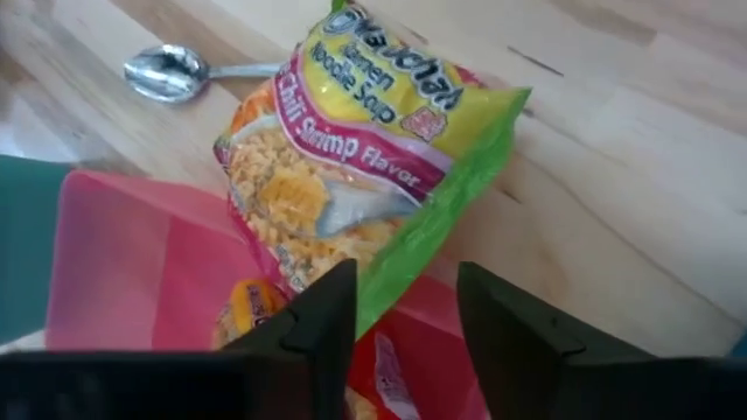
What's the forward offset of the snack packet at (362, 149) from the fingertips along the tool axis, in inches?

1.6 in

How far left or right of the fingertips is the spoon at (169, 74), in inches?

Left 5.8 in

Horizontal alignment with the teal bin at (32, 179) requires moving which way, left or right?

Left

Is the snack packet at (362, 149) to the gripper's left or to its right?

Left

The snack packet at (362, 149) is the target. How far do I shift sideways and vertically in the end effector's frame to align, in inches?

Left 0.6 in, then up 1.1 in

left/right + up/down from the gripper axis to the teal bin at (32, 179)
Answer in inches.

Left 10.8 in, then down 0.9 in

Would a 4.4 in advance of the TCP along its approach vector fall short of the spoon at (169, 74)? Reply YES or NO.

YES

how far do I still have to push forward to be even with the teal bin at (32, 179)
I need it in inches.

7.2 in

